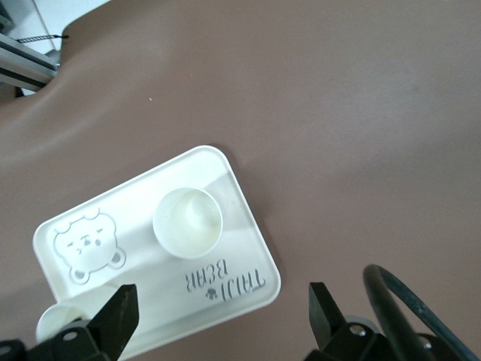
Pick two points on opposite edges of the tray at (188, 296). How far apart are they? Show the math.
Real size ≈ 22.5 cm
Edges: (121, 184), (189, 334)
Size in the image = √((189 − 121)² + (334 − 184)²) = 165 px
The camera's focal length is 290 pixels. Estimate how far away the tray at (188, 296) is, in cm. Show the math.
Distance = focal length × real size / size in the image = 290 × 22.5 / 165 = 39.5 cm
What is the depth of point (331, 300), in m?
0.128
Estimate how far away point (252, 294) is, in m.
0.381
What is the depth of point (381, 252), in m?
0.361
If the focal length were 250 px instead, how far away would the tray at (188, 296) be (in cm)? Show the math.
Distance = focal length × real size / size in the image = 250 × 22.5 / 165 = 34.1 cm
